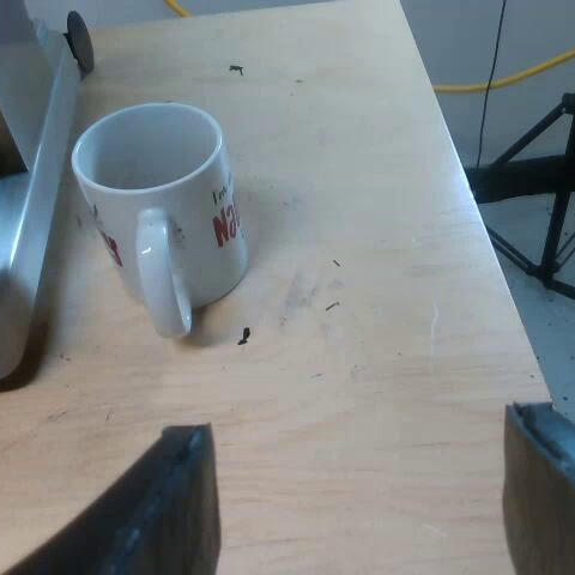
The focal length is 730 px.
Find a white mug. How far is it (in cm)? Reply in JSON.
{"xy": [150, 164], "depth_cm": 44.8}
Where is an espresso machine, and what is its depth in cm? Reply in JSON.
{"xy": [17, 68], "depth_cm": 47.1}
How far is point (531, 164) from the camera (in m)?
1.569
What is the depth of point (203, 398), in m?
0.405
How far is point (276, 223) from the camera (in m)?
0.498
